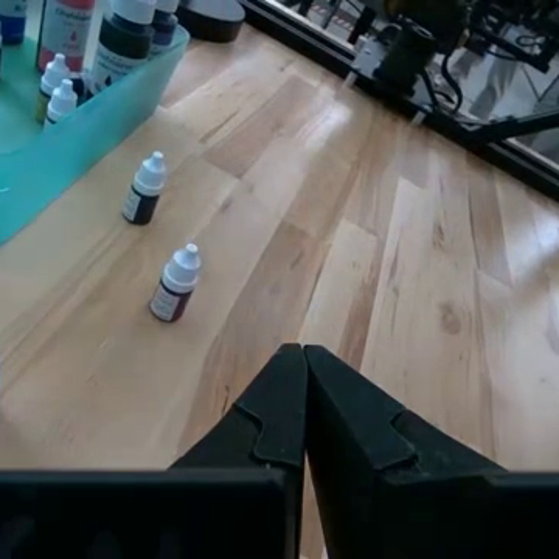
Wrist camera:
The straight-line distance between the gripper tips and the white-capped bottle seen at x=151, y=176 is 8.9 inches.
